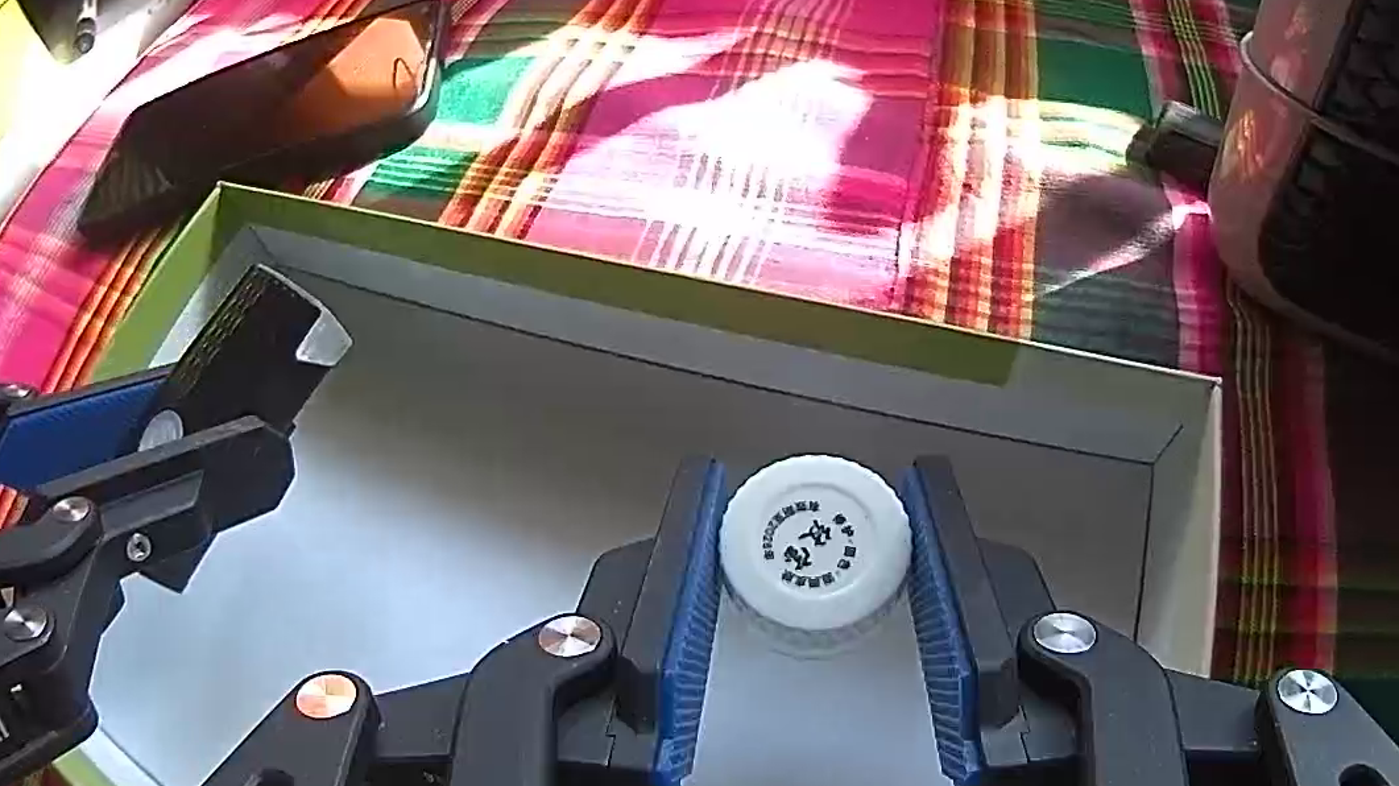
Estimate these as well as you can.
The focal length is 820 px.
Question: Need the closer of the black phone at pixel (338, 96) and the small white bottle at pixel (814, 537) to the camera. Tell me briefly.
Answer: The small white bottle, I think.

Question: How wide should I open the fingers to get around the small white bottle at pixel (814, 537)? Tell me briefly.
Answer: Close to 2.6 centimeters.

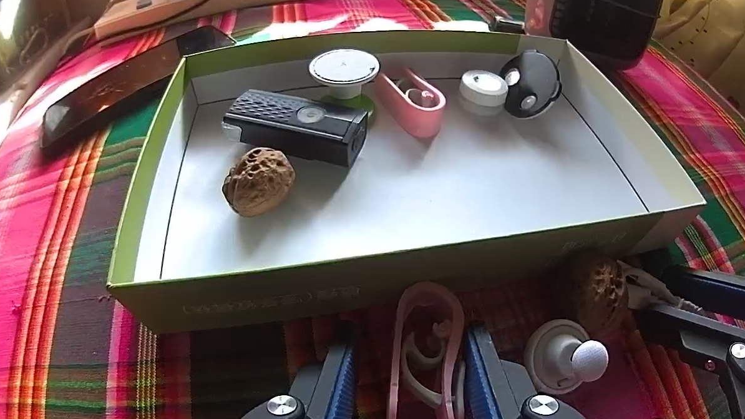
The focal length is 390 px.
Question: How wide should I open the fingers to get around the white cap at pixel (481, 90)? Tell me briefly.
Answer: Close to 2.5 centimeters.

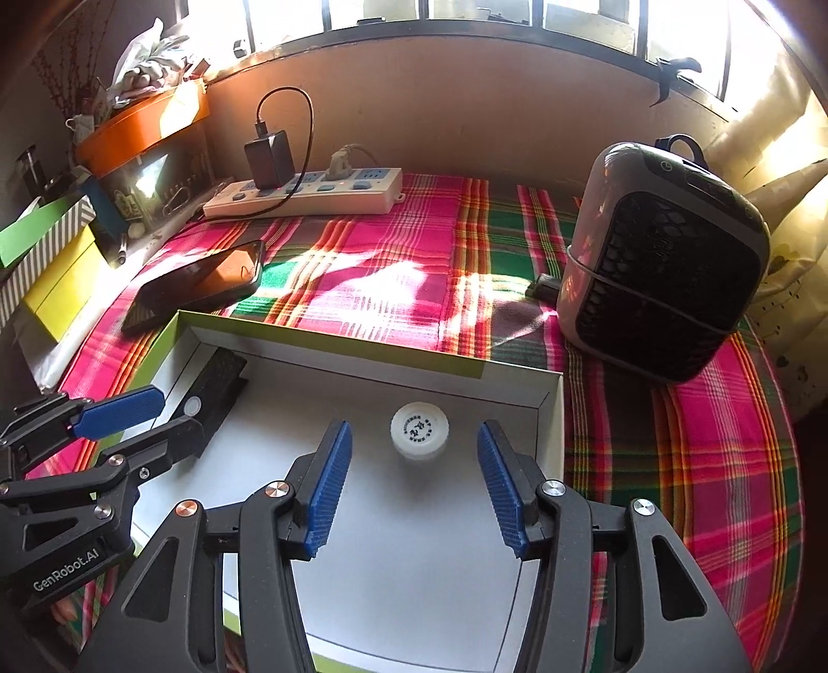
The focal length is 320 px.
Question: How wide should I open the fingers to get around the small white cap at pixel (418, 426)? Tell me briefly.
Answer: Close to 2.6 centimeters.

